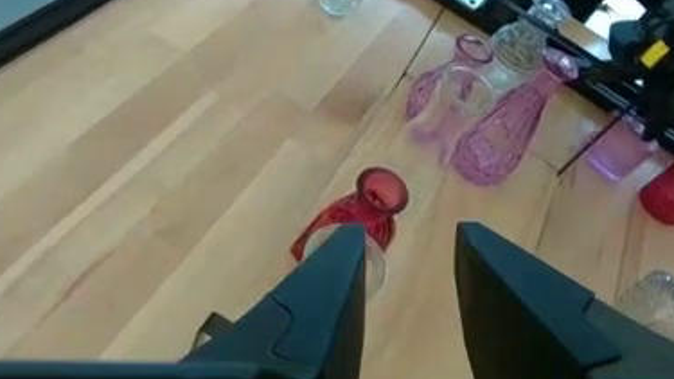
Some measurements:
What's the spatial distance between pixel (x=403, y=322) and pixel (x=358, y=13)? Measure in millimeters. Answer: 415 mm.
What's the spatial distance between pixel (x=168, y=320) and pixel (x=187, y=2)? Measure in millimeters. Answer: 365 mm.
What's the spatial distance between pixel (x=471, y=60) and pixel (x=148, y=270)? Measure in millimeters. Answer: 333 mm.
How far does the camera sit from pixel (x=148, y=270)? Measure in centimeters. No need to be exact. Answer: 47 cm.
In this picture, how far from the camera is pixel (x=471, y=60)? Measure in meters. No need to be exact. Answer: 0.52 m.
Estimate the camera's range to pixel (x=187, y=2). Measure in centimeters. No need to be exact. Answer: 64 cm.
